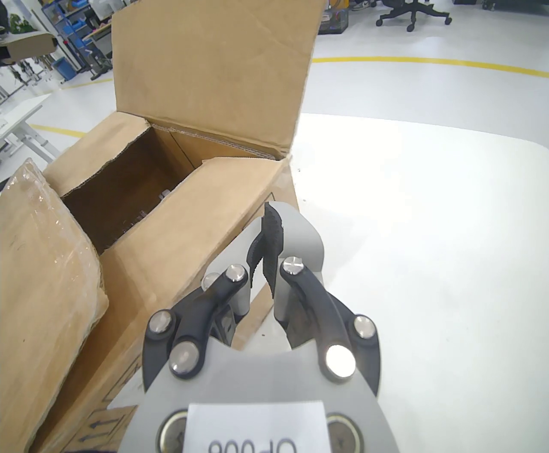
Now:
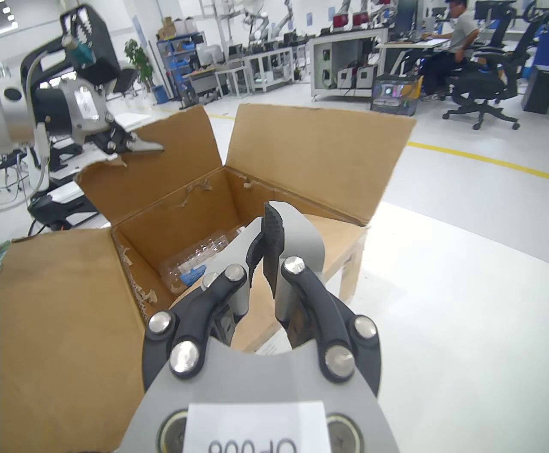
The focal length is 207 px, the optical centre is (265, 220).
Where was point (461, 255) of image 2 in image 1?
[401, 150]
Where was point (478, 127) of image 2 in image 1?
[412, 28]
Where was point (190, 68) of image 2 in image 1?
[89, 27]
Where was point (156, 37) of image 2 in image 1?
[39, 3]
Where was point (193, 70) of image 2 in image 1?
[93, 28]
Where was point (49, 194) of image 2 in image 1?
out of view
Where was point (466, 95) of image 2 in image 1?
out of view
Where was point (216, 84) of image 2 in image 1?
hidden
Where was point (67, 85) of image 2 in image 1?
out of view
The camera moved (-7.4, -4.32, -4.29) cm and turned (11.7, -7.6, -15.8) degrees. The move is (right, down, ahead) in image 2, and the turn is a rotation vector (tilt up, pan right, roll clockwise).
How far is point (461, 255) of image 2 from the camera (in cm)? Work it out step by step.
Same point in image 1: (401, 150)
Lens distortion: too large to triangulate
Estimated depth: about 34.1 cm
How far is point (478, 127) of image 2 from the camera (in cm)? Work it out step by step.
Same point in image 1: (412, 28)
Lens distortion: too large to triangulate
Estimated depth: about 181.5 cm
